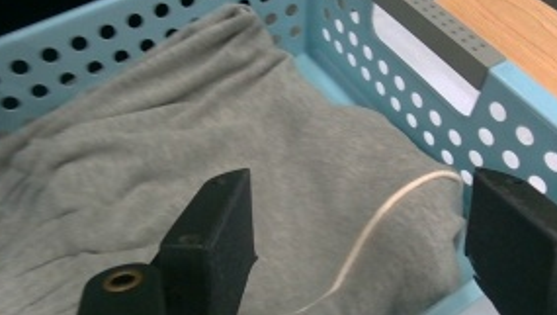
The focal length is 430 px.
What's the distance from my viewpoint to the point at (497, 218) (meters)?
0.085 m

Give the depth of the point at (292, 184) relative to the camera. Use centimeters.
20.7 cm

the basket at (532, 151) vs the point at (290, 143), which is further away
the point at (290, 143)

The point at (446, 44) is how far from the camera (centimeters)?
17.9 cm

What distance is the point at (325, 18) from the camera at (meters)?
0.267 m

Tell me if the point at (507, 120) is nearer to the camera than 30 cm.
yes

